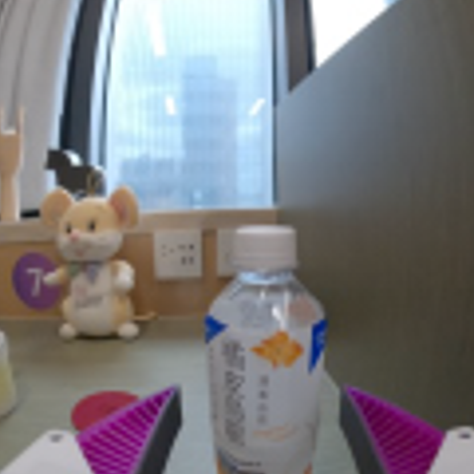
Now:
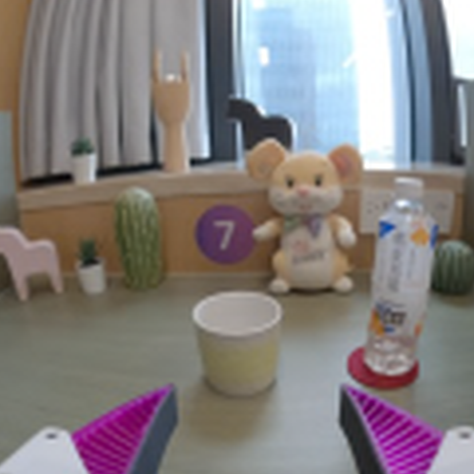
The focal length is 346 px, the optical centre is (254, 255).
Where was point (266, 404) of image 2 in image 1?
out of view
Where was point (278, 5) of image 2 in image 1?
[144, 52]
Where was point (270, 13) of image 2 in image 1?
[136, 61]
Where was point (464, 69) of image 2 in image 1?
hidden
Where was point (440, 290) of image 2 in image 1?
hidden
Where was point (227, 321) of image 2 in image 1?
out of view
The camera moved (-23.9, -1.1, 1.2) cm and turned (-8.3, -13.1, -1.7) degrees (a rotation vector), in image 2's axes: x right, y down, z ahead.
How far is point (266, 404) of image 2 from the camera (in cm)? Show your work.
Same point in image 1: out of view, so can't triangulate
Estimated depth ~ 33.6 cm
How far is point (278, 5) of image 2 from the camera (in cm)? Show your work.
Same point in image 1: (144, 52)
Lens distortion: too large to triangulate
Estimated depth ~ 105.0 cm
